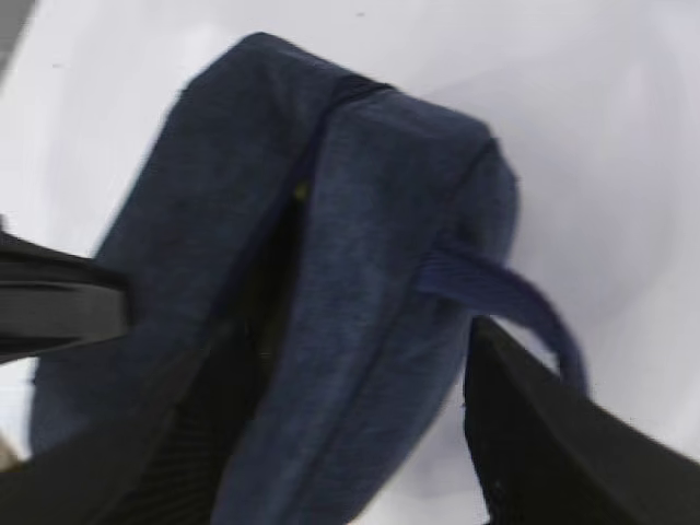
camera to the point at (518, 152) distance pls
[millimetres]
327
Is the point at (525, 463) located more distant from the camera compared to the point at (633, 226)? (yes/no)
No.
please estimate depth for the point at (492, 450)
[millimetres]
103
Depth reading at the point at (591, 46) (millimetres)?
321
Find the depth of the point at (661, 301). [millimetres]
293
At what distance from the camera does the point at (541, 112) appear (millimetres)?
326
